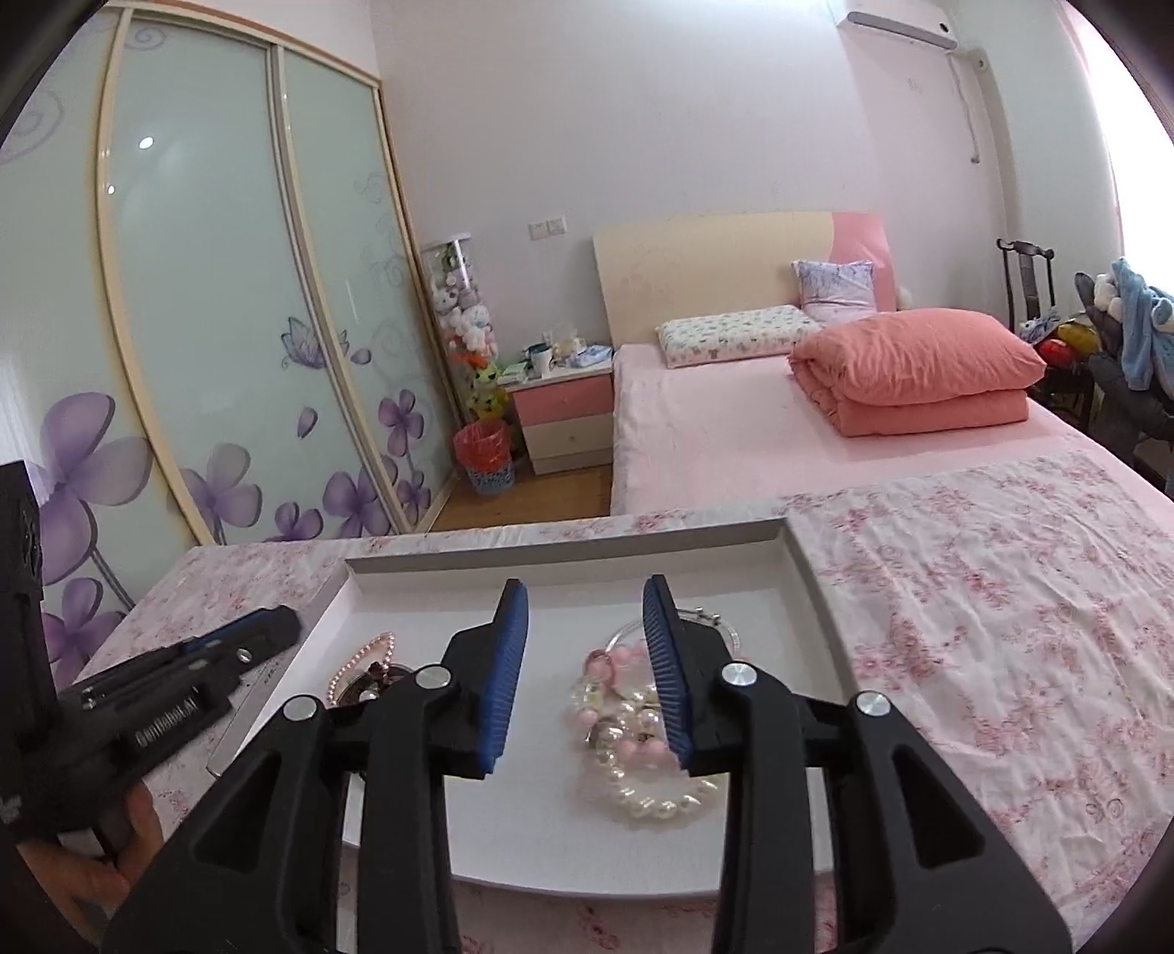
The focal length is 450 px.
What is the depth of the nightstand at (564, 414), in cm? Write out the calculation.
Physical size ≈ 45.7 cm
Endpoints: (557, 368), (574, 468)
Size in the image = √((574 − 557)² + (468 − 368)²) = 101 px
Distance = focal length × physical size / size in the image = 450 × 45.7 / 101 = 203.6 cm
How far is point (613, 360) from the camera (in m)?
1.942
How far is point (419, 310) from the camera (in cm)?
201.1
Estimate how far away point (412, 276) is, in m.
1.954
